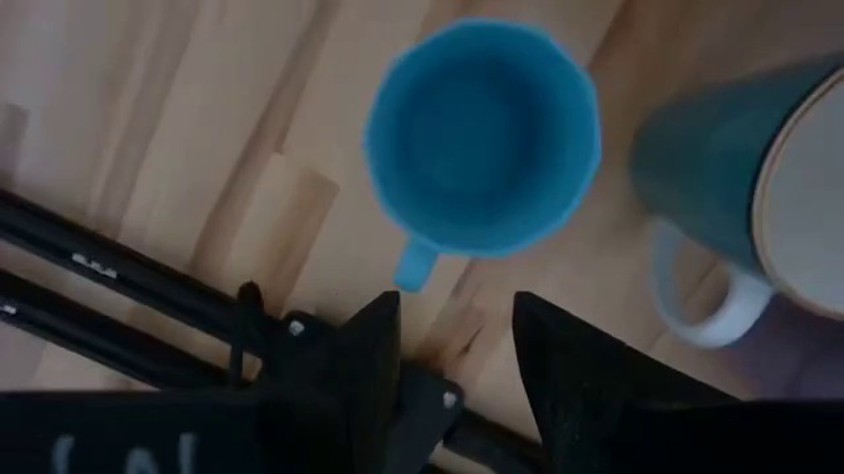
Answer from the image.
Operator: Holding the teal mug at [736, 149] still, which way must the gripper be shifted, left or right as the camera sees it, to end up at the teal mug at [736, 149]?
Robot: right
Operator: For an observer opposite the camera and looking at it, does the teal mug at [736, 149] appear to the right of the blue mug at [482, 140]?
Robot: no
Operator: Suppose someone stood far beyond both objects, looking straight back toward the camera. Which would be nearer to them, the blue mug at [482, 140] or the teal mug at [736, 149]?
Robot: the blue mug
